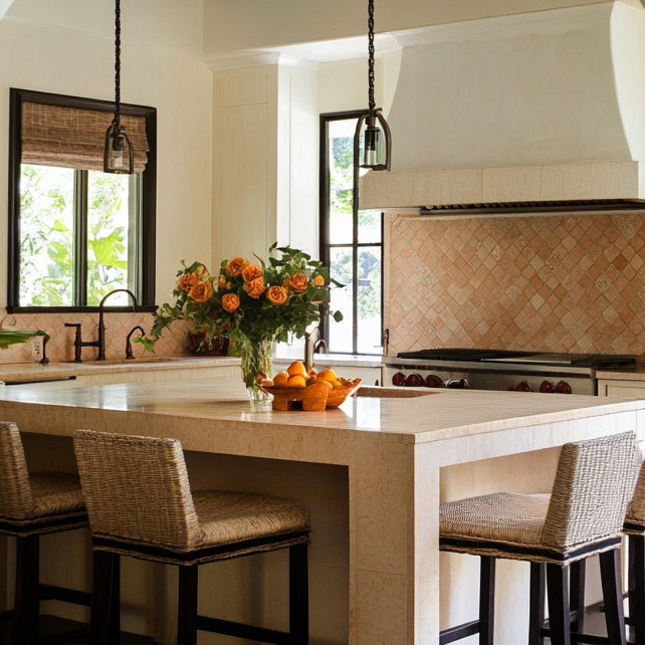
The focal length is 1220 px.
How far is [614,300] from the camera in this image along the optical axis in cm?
674

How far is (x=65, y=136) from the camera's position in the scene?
714 cm

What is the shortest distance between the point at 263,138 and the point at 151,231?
940mm

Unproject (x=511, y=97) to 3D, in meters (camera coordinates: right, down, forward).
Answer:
(1.00, -1.18, 6.45)

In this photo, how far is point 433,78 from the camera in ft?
22.2

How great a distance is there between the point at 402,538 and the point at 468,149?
11.2 feet

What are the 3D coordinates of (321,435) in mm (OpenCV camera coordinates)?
(-2, 346, 3751)

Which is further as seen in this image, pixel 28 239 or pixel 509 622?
pixel 28 239

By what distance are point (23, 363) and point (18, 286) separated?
1.51ft

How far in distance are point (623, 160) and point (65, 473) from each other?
3177 mm

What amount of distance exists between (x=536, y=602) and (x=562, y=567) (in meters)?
0.58

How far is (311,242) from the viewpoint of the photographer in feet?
26.6

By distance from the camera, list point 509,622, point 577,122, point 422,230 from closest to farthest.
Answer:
1. point 509,622
2. point 577,122
3. point 422,230

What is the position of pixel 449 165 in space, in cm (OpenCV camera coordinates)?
(69, -85, 664)

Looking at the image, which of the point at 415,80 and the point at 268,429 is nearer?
the point at 268,429

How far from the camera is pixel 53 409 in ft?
14.5

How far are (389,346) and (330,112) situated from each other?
163cm

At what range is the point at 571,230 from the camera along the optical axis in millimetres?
6866

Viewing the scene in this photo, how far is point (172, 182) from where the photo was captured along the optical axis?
25.7 feet

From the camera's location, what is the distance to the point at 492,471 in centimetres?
436

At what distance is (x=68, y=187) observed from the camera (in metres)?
7.31

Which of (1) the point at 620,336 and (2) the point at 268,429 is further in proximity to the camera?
(1) the point at 620,336

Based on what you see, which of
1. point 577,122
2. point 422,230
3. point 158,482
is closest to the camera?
point 158,482
